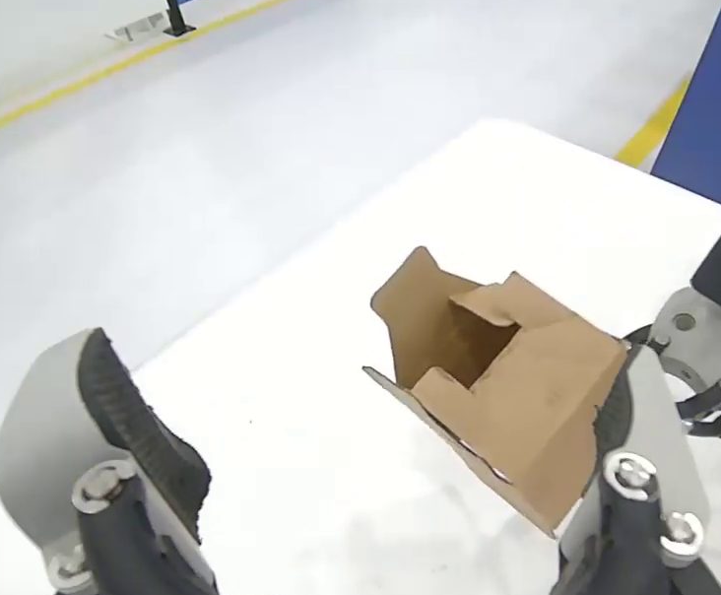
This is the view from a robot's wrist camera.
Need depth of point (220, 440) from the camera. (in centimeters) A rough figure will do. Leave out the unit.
44
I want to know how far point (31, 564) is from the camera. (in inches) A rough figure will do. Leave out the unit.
15
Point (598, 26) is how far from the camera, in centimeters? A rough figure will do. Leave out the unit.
256
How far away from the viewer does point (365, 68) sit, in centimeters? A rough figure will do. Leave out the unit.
237
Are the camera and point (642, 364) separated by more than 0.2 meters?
No.
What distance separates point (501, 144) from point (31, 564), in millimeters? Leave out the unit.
743
